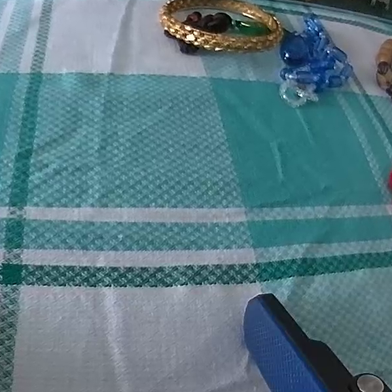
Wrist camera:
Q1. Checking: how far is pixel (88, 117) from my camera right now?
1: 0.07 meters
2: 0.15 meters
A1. 2

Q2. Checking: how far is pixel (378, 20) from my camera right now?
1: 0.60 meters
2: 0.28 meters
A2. 2

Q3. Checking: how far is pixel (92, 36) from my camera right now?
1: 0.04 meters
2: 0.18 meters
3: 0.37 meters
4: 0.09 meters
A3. 2

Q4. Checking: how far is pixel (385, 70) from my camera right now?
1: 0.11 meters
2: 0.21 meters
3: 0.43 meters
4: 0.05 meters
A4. 2

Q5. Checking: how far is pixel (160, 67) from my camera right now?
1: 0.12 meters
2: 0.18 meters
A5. 2

